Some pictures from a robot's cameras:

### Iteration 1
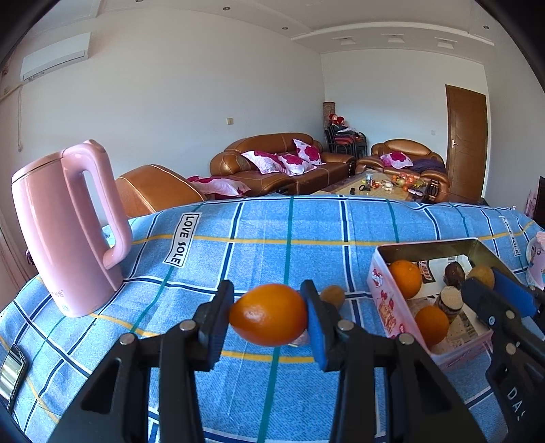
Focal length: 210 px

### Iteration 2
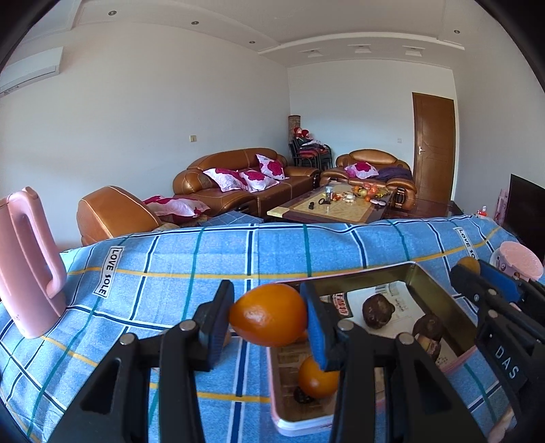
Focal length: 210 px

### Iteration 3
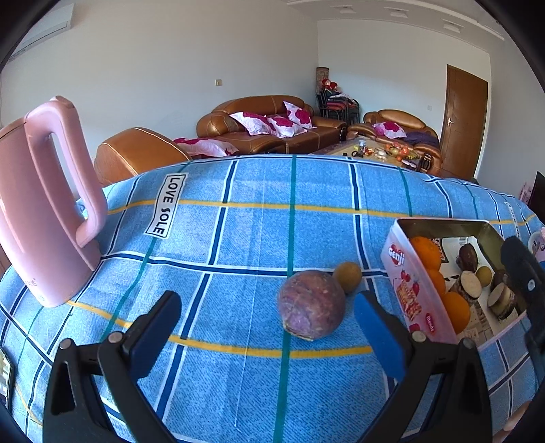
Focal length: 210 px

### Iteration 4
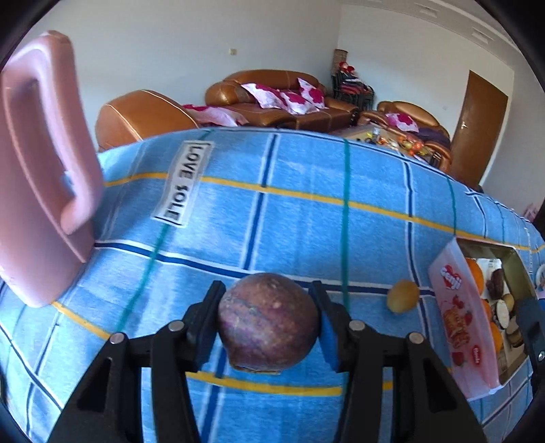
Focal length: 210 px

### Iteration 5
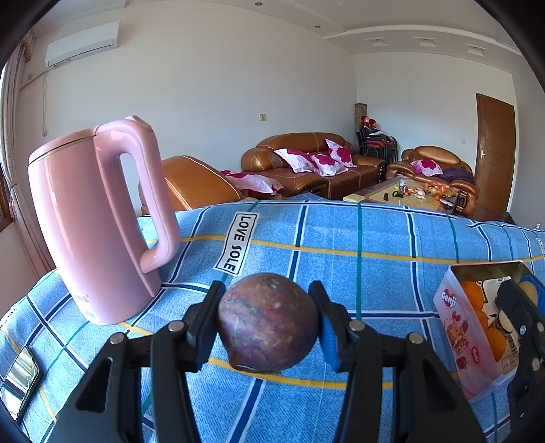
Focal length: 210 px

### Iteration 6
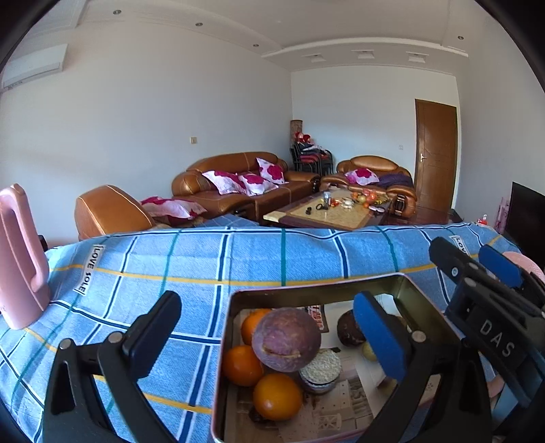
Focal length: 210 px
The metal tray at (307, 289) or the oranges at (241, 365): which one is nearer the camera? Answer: oranges
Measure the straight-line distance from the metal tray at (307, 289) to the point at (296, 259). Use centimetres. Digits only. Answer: 6.0
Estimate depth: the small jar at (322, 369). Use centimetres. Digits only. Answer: 12.7
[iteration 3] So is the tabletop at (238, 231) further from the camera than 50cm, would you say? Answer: no
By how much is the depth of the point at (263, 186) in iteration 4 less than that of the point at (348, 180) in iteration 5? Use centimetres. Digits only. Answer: 201.6
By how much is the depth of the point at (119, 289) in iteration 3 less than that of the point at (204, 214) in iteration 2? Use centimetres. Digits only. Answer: 135.5
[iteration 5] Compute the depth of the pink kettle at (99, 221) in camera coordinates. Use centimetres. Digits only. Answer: 15.7
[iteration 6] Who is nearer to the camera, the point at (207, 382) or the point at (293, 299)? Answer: point at (207, 382)
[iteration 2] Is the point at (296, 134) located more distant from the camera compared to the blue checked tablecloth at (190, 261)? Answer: yes
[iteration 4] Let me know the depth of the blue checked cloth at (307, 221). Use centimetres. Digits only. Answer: 17.7
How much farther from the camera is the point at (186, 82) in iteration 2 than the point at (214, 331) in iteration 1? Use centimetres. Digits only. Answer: 194.3
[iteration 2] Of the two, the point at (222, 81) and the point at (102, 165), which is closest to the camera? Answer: point at (102, 165)
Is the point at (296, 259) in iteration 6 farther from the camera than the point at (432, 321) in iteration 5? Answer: yes
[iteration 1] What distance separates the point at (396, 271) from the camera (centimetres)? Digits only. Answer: 18.6
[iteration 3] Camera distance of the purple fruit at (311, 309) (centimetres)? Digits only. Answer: 12.1
